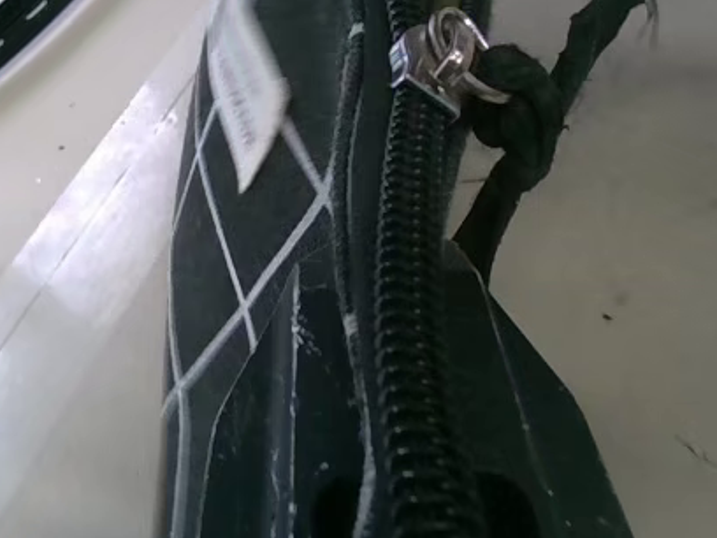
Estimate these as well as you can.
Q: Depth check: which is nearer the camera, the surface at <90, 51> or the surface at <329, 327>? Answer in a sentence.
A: The surface at <329, 327> is closest.
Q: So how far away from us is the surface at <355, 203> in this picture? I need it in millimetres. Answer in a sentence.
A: The surface at <355, 203> sits about 70 mm away.
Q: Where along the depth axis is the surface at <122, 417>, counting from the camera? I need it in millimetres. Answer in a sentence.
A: The depth is 175 mm.
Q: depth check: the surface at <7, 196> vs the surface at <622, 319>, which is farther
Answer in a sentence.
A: My answer is the surface at <7, 196>.
